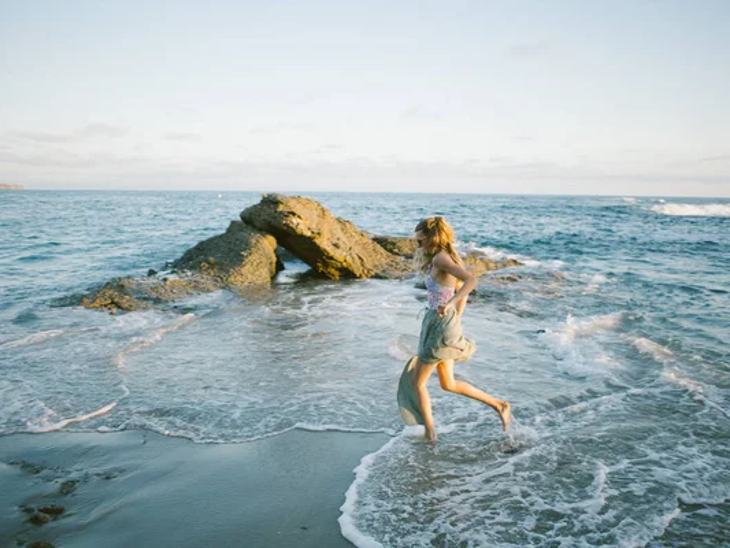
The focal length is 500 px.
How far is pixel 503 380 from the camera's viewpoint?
6.56m

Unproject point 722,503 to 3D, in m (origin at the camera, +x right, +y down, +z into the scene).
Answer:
(2.77, 1.78, 3.82)

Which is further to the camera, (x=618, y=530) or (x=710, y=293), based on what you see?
(x=710, y=293)

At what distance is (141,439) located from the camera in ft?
16.1

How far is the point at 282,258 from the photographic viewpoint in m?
17.7

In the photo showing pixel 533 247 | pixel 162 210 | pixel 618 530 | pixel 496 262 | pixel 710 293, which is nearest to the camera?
pixel 618 530

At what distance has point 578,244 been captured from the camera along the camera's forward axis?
23683 mm

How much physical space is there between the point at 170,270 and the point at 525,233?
2189 centimetres

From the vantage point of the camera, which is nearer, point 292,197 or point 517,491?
point 517,491

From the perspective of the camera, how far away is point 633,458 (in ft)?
14.8

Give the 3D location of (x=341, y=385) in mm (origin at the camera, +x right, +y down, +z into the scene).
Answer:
(-290, 1404, 6331)

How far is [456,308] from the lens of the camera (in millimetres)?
4583

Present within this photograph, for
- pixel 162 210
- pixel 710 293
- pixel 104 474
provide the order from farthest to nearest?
1. pixel 162 210
2. pixel 710 293
3. pixel 104 474

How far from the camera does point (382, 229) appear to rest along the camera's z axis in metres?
29.8

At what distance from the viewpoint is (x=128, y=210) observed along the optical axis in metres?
50.5

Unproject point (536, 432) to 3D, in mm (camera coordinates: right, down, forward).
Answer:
(1740, 1607, 5053)

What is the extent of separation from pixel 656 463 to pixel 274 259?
415 inches

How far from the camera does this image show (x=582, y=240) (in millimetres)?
25313

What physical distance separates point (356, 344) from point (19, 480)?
480 cm

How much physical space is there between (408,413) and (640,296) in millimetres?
9317

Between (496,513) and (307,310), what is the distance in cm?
704

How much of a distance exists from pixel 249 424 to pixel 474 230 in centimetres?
2656

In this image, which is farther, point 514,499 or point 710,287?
point 710,287
